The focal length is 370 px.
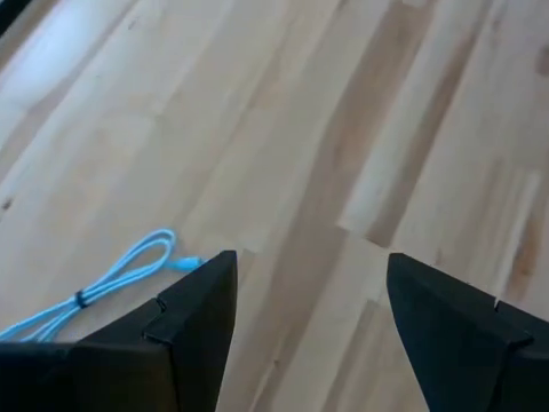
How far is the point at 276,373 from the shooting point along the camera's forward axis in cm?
26.4

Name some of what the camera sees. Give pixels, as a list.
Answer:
- light-blue cable (110, 285)

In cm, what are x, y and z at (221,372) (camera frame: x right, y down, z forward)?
(-1.3, 4.1, 9.0)

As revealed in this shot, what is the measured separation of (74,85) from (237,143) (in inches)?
6.37

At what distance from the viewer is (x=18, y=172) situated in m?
0.314

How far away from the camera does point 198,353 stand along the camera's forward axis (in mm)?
73

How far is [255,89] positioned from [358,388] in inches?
10.08

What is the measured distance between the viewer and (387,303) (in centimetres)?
27.7

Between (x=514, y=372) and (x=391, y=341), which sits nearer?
(x=514, y=372)

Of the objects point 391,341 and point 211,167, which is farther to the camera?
point 211,167

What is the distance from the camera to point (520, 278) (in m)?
0.280

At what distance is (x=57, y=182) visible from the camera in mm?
310

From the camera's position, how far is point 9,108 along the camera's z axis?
1.088 ft

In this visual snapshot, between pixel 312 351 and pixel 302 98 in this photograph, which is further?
pixel 302 98

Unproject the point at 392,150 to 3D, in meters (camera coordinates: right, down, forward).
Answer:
(0.100, -0.047, 0.313)

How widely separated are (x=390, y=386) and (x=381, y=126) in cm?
20.6

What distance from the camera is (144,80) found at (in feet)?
1.108

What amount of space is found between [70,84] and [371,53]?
0.277 m
